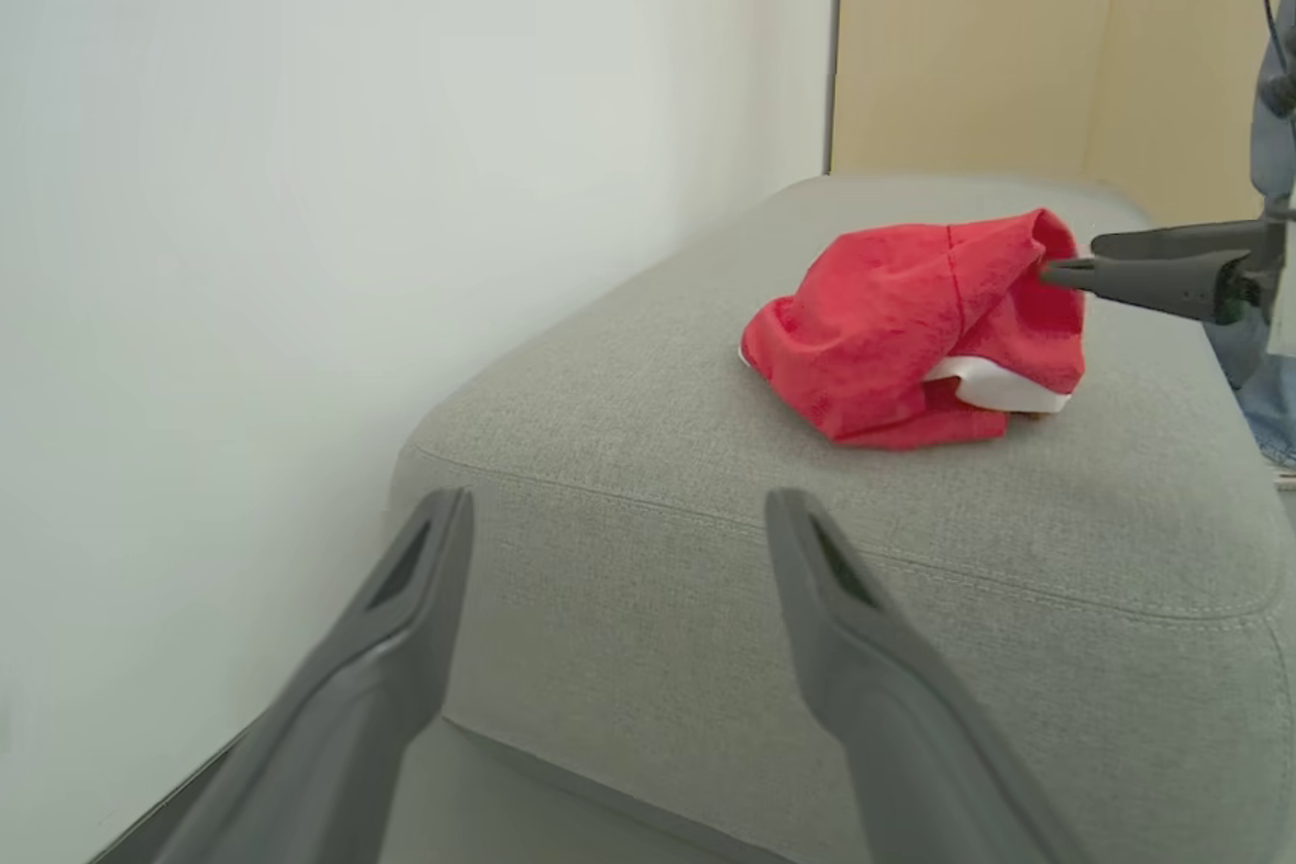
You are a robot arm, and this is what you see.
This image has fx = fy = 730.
Input: Planning a pinch grasp on the bright red knit garment at pixel (919, 340): how wide is it?
Output: Side to side, the width of the bright red knit garment at pixel (919, 340) is about 123 millimeters.
Input: Looking at this photo, what's the depth of the bright red knit garment at pixel (919, 340)?
Output: The camera sees the bright red knit garment at pixel (919, 340) at a depth of 370 millimeters.
Input: Longest side of the bright red knit garment at pixel (919, 340) — how long?
Output: Judging from the image, the bright red knit garment at pixel (919, 340) is about 188 millimeters long.
